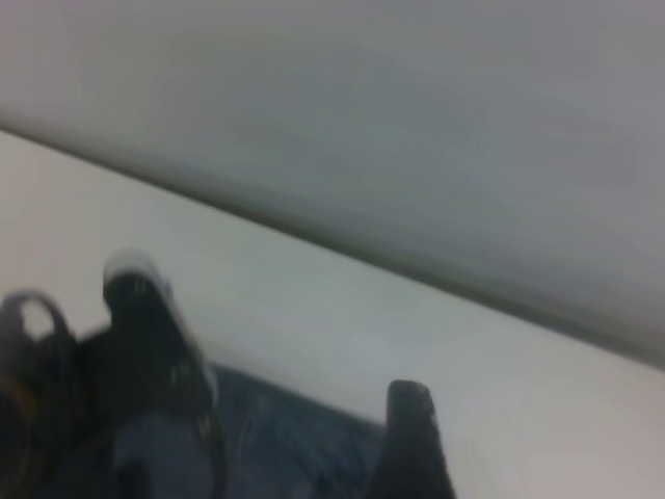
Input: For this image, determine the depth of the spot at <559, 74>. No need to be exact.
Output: The depth is 0.47 m.
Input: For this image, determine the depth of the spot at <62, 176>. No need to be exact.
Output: The depth is 0.72 m.
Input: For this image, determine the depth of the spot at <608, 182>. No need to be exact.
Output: The depth is 0.54 m.
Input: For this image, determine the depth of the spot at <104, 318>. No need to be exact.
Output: The depth is 0.64 m.
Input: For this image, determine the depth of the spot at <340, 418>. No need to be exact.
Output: The depth is 0.60 m.
